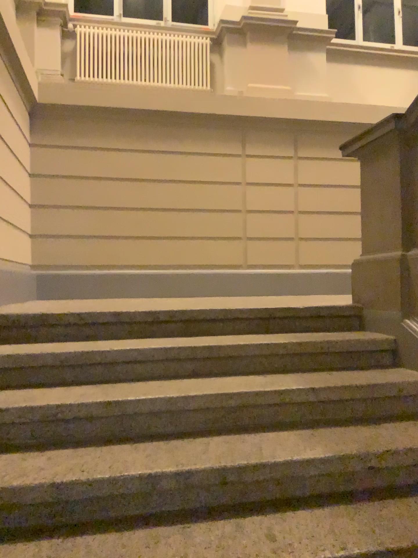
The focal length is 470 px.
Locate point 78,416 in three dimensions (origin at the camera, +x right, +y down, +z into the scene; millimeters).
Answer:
(-495, 547, 1777)

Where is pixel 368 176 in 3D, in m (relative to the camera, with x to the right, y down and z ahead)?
(0.90, -0.54, 2.61)

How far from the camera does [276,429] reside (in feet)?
6.21

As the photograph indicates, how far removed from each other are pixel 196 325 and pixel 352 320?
2.98 feet

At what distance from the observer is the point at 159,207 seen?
4.92m

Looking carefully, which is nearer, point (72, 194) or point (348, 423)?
point (348, 423)

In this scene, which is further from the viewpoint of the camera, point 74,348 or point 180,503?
point 74,348

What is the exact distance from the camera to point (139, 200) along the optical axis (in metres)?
4.87

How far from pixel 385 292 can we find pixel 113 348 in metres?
1.46

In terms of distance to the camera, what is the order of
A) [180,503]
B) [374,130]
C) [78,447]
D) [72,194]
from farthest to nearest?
1. [72,194]
2. [374,130]
3. [78,447]
4. [180,503]

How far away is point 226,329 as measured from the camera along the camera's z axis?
2.45 m

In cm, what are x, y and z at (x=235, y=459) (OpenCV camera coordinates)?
(9, 63, 157)

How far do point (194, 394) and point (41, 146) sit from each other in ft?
12.0

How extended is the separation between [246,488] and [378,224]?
1636mm

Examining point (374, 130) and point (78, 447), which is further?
point (374, 130)

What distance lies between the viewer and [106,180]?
15.7 feet

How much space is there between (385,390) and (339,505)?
66 cm

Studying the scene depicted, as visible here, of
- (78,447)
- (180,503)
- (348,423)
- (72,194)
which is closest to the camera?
(180,503)

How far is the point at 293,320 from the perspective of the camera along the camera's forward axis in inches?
104

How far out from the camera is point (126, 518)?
1466mm

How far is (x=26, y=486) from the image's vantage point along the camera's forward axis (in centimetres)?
141

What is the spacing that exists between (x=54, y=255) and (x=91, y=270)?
0.39 meters

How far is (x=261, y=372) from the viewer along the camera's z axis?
2178 millimetres
